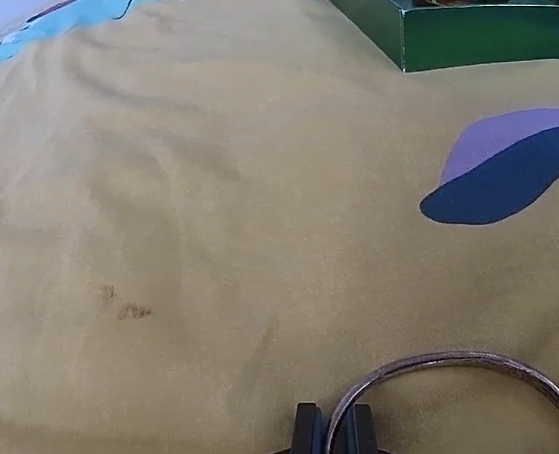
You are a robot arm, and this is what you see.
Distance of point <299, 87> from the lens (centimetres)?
From the viewpoint of this photo, point <299, 87> is 22.4 cm away.

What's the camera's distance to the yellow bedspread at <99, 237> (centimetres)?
The yellow bedspread at <99, 237> is at a depth of 16.7 cm.

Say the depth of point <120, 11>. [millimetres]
In this image, the depth of point <120, 11> is roughly 441 mm.

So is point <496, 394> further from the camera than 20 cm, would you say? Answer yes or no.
no

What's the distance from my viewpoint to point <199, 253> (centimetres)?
The camera is separated from point <199, 253> by 15.5 cm.

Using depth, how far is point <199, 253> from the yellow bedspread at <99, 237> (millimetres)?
Measured in 3D, the distance from point <199, 253> to the yellow bedspread at <99, 237> is 44 mm.

